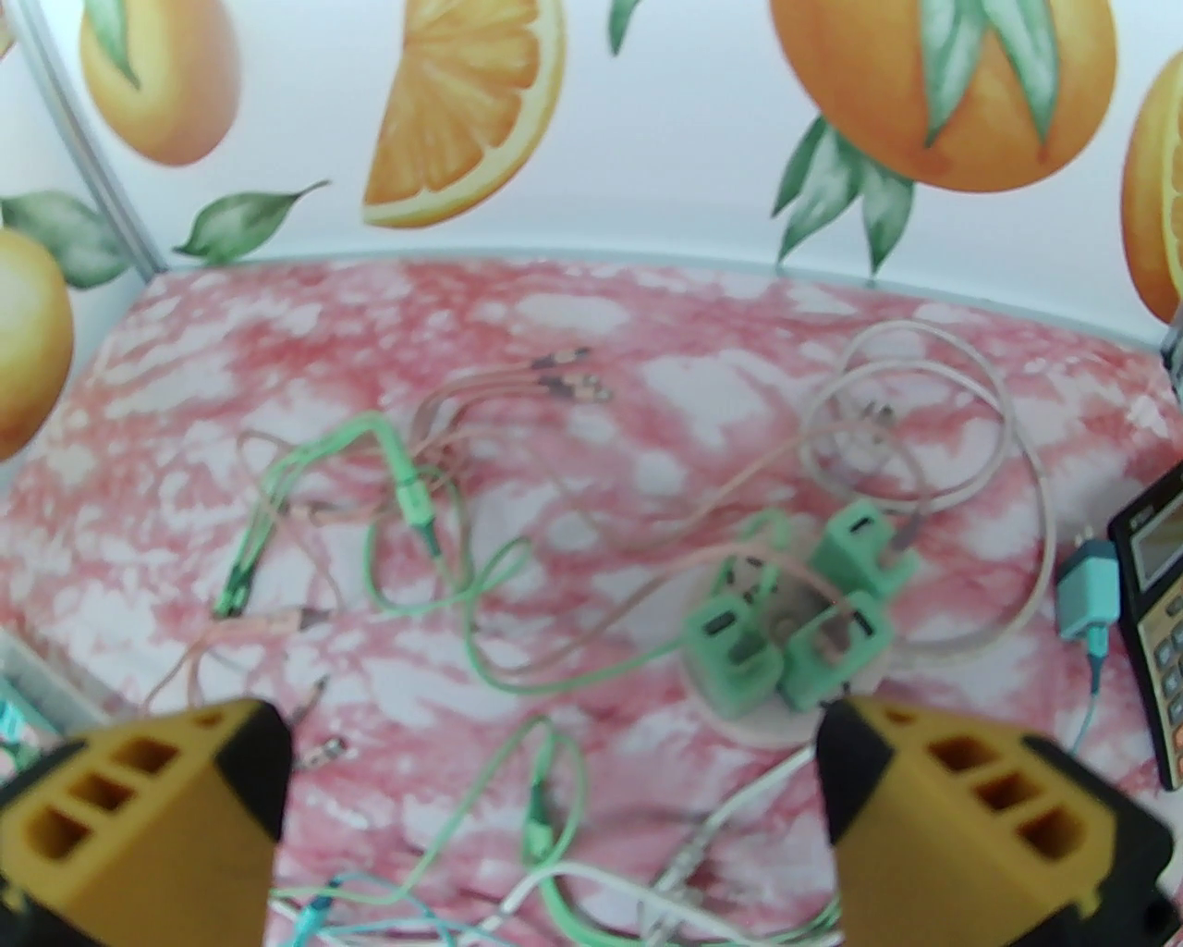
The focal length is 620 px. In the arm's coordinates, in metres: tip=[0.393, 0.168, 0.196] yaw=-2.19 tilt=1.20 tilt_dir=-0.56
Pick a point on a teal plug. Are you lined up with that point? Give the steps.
Teal plug: pixel (856, 540)
Going straight down, the gripper lands at: (632, 837)
Error right in the image ≈ 0.100 m
Error up in the image ≈ 0.094 m
Image right, in the arm's axes = (cos(yaw), sin(yaw)) = (cos(-2.19), sin(-2.19)) = (-0.580, -0.814)
Image up, in the arm's axes = (-sin(yaw), cos(yaw)) = (0.814, -0.580)
Move = error right × image right + error up × image up = 0.100 × (-0.580, -0.814) + 0.094 × (0.814, -0.580) = (0.019, -0.136) m
Goal = tip + move = (0.393, 0.168) + (0.019, -0.136) = (0.412, 0.032) m
Length of the move = √(0.019² + (-0.136)²) = 0.137 m
Lined up (within 0.02 m)? 0.137 ≥ 0.02, so no
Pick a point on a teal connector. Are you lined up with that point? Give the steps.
Teal connector: pixel (815, 675)
Going straight down, the gripper lands at: (632, 837)
Error right in the image ≈ 0.072 m
Error up in the image ≈ 0.044 m
Image right, in the arm's axes = (cos(yaw), sin(yaw)) = (cos(-2.19), sin(-2.19)) = (-0.580, -0.814)
Image up, in the arm's axes = (-sin(yaw), cos(yaw)) = (0.814, -0.580)
Move = error right × image right + error up × image up = 0.072 × (-0.580, -0.814) + 0.044 × (0.814, -0.580) = (-0.006, -0.084) m
Goal = tip + move = (0.393, 0.168) + (-0.006, -0.084) = (0.387, 0.084) m
Length of the move = √((-0.006)² + (-0.084)²) = 0.084 m
Lined up (within 0.02 m)? 0.084 ≥ 0.02, so no
